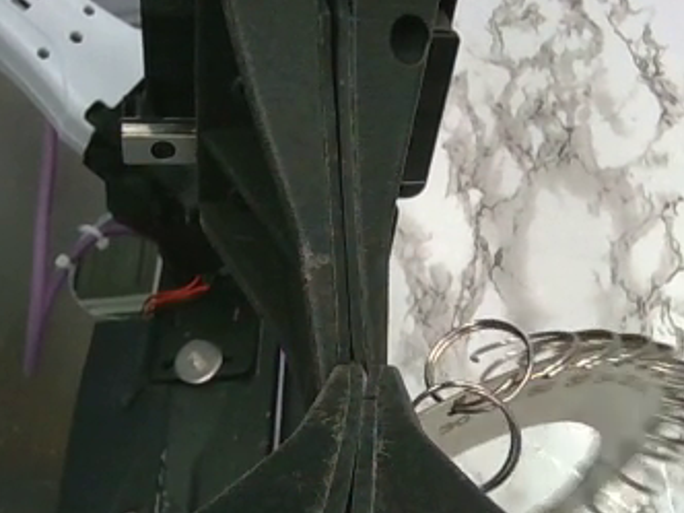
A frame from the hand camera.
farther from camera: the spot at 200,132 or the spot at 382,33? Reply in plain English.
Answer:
The spot at 200,132 is more distant.
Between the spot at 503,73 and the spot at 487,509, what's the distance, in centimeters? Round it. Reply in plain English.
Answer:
They're about 55cm apart.
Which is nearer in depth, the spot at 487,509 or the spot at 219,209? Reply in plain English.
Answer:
The closer one is the spot at 487,509.
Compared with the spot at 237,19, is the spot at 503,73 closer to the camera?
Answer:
nope
